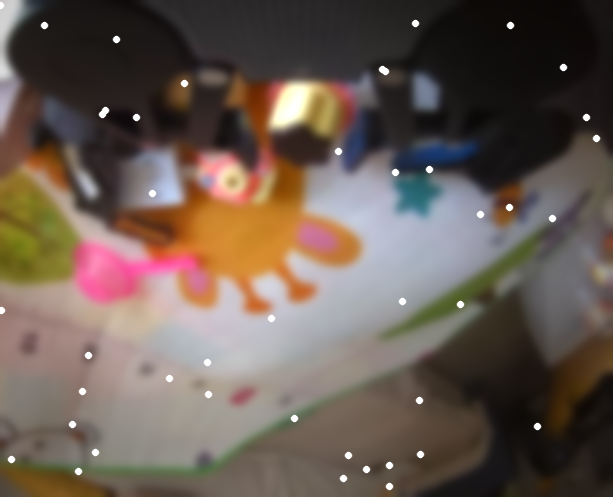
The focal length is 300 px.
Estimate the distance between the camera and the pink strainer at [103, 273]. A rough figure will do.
Estimated at 256 millimetres.
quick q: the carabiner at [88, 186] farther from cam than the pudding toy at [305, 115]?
Yes.
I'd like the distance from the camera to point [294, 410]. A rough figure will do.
612 millimetres, roughly.
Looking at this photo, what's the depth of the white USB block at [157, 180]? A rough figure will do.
Close to 201 millimetres.
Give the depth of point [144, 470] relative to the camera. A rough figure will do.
Its depth is about 412 millimetres.
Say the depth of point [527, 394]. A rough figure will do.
The camera is 2465 millimetres from point [527, 394].
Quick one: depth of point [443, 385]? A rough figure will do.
Close to 1454 millimetres.
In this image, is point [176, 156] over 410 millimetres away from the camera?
No.
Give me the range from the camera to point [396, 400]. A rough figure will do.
I'd estimate 838 millimetres.
